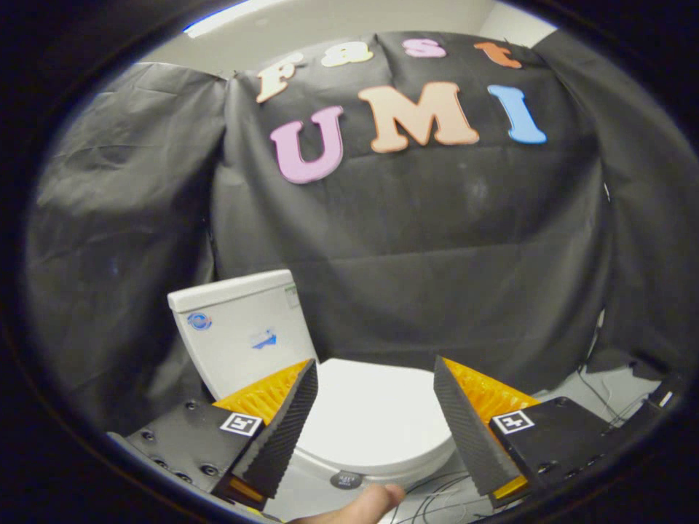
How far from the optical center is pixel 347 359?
30.16 inches

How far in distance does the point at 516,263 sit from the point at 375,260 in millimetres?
446

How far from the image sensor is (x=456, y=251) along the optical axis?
2.129ft

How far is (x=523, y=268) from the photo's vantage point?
0.60 m

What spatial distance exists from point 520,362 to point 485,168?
758 mm

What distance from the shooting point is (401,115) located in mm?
593

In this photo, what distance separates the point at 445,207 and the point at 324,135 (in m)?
0.48

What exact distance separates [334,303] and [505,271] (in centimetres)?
55.6

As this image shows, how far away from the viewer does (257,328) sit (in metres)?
0.51

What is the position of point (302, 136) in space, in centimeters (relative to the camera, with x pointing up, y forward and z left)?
(50.1, 71.6, 17.9)

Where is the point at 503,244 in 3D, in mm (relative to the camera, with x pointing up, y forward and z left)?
(65, 611, -460)

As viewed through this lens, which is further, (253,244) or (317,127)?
(253,244)

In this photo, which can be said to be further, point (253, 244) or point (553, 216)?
point (253, 244)

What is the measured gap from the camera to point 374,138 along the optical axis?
2.116ft

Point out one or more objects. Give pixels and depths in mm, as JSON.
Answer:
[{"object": "white tank", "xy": [240, 331], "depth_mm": 479}]

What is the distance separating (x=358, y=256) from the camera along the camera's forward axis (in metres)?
0.73

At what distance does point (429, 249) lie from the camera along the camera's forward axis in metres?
0.67
